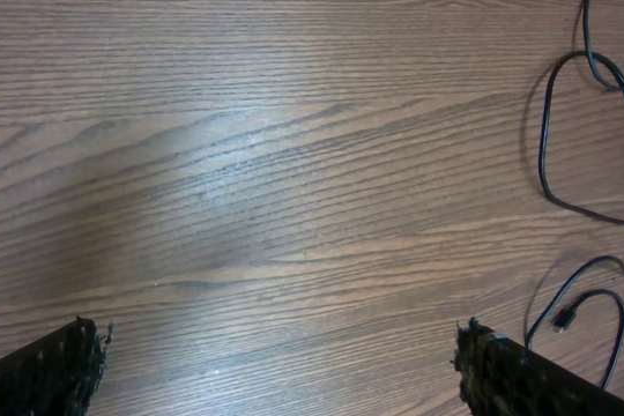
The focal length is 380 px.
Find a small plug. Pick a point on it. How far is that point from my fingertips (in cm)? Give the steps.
Where the fingertips would meet: at (282, 341), depth ≈ 9.5 cm
Small plug: at (565, 317), depth ≈ 40.4 cm
Forward = object depth - fingertip depth = 40.4 - 9.5 = 30.9 cm
Right of the fingertips ≈ 30.5 cm
Down from the fingertips ≈ 8.4 cm
Straight-line distance = √(forward² + right² + down²) = √(30.9² + 30.5² + 8.4²) = 44.2 cm
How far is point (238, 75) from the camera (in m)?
0.289
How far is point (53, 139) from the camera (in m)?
0.257
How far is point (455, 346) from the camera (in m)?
0.366
